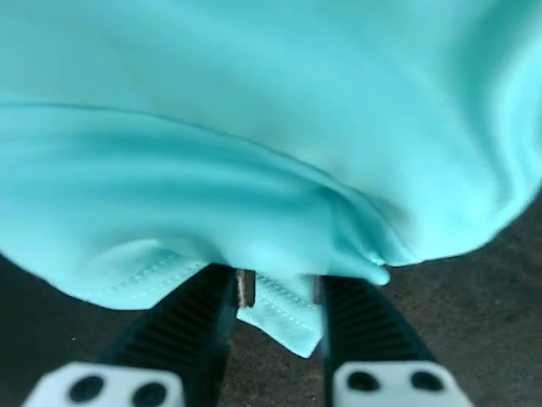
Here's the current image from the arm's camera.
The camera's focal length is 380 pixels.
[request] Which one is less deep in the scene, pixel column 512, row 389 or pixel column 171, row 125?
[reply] pixel column 171, row 125
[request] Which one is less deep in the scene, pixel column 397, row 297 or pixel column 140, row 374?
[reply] pixel column 140, row 374
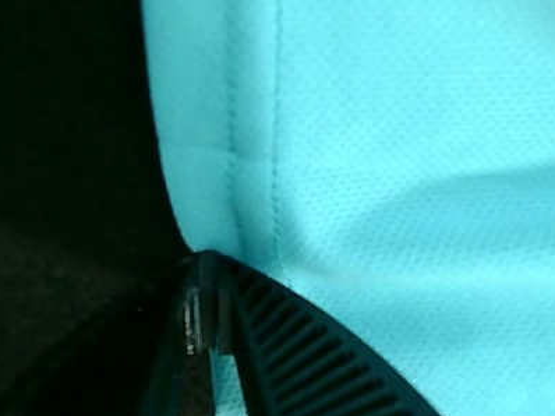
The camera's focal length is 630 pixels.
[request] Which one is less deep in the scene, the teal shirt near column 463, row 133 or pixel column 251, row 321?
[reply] pixel column 251, row 321
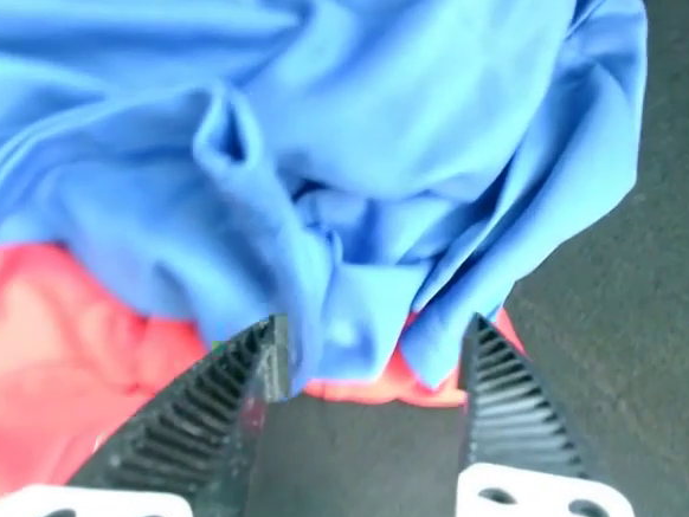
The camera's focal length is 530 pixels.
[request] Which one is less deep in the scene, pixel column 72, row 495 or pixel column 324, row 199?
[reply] pixel column 72, row 495
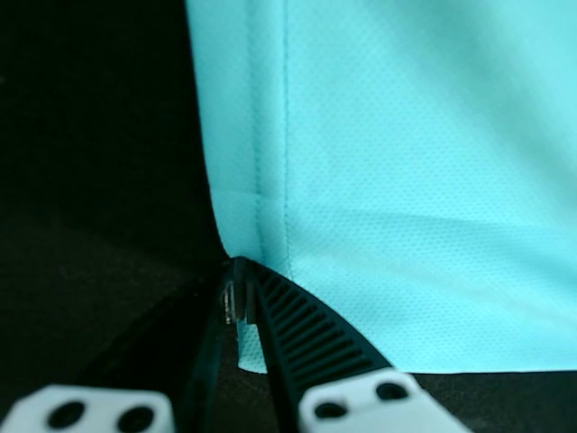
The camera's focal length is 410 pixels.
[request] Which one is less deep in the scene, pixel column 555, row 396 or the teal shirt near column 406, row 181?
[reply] teal shirt near column 406, row 181
